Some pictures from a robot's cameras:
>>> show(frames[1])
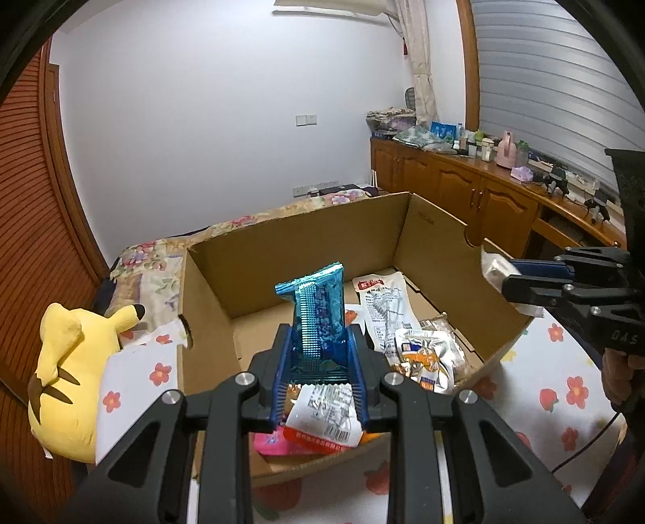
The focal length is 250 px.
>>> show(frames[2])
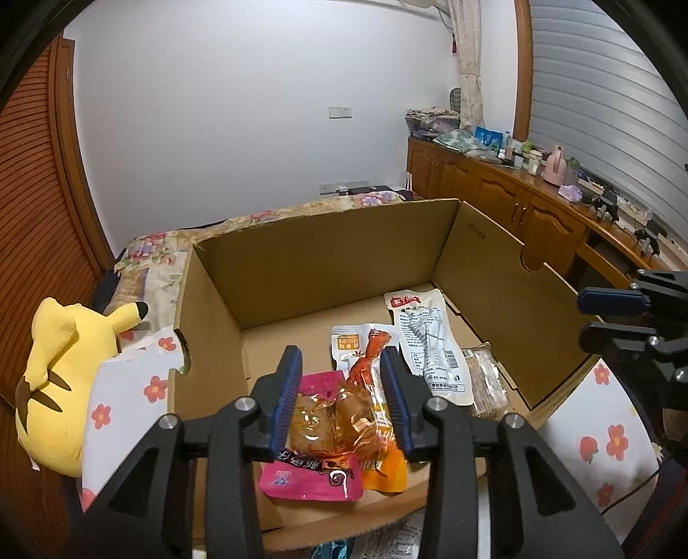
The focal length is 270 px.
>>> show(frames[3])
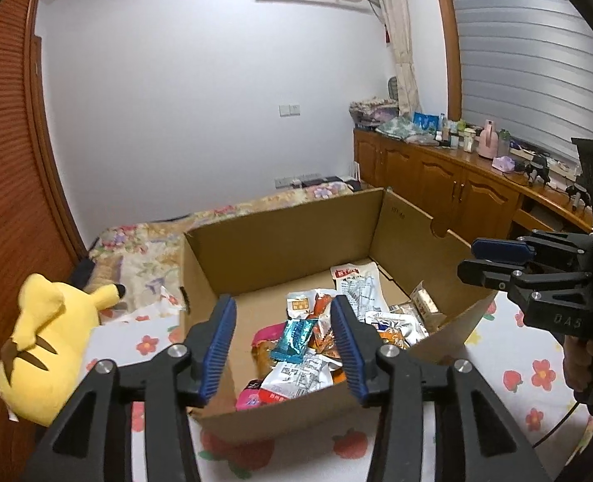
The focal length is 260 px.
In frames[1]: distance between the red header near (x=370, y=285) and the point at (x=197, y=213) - 1.838 m
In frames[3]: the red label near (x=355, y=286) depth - 0.362 m
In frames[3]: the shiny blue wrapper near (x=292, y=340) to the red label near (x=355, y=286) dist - 0.147 m
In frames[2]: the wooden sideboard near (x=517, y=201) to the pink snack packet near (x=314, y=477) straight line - 1.488 m
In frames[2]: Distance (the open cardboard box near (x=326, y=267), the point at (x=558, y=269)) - 1.285 m
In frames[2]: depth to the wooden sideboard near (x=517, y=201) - 1.135 m
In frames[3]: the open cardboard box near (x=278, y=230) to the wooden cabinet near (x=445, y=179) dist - 1.397 m
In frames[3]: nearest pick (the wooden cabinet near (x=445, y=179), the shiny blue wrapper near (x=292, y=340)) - the shiny blue wrapper
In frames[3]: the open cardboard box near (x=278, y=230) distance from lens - 0.349 m
